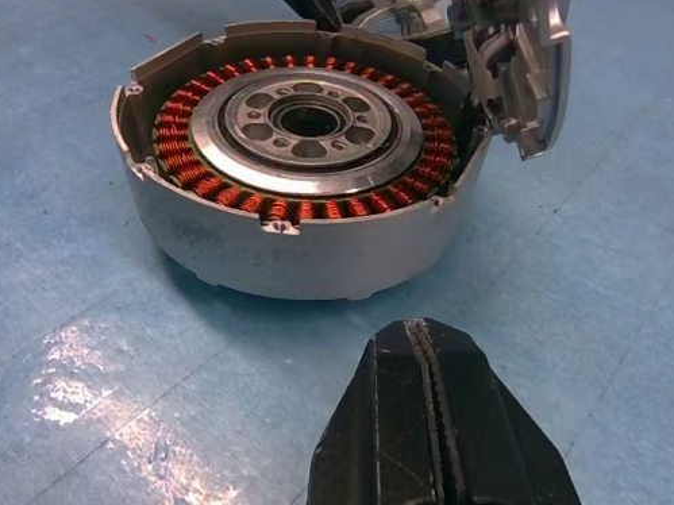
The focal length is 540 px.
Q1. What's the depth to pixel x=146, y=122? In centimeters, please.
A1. ~14.4 centimeters

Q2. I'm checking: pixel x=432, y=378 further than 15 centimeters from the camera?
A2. no

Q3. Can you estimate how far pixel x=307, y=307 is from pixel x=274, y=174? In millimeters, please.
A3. ~34 millimeters

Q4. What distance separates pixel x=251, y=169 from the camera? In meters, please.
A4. ~0.131 meters

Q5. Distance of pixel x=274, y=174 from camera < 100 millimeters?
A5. no

